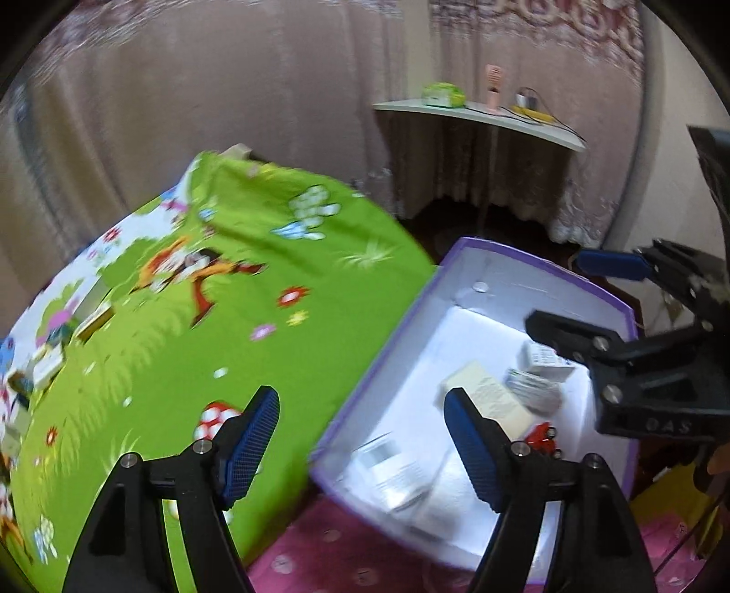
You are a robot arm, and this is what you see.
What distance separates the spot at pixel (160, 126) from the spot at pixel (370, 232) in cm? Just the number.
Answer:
54.9
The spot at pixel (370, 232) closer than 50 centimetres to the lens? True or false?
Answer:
true
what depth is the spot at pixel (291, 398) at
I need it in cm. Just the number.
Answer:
21.0
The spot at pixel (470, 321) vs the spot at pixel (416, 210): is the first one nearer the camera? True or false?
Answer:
true
